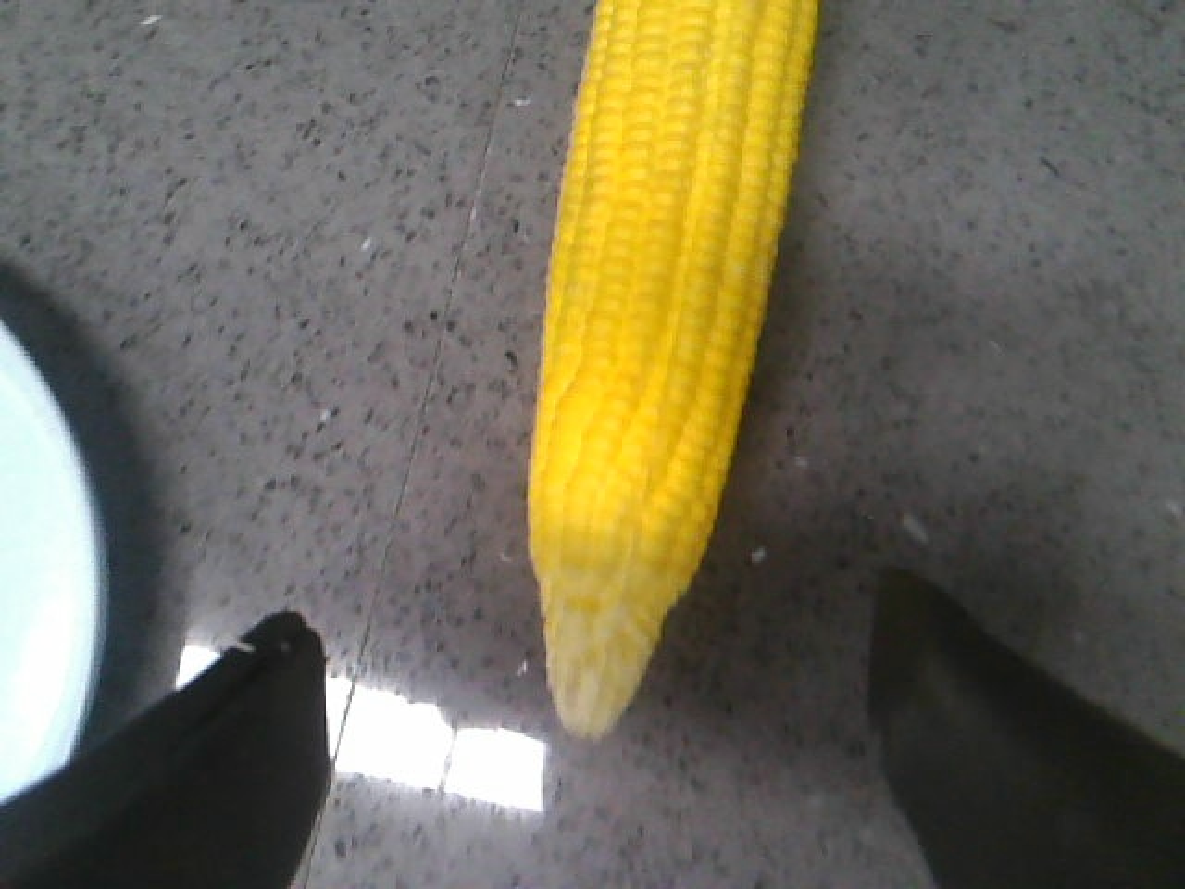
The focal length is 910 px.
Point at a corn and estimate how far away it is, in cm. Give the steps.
Location: (693, 91)
Edges: (544, 341), (749, 377)
Apparent size = √((749 − 544)² + (377 − 341)²) = 208 px
Real size ≈ 4.4 cm
Distance from the camera = focal length × real size / apparent size = 910 × 4.4 / 208 = 19.3 cm
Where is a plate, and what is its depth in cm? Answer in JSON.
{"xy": [50, 550], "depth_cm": 21.0}
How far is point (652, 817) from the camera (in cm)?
21.3
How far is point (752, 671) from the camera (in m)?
0.22
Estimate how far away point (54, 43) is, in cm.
24.1
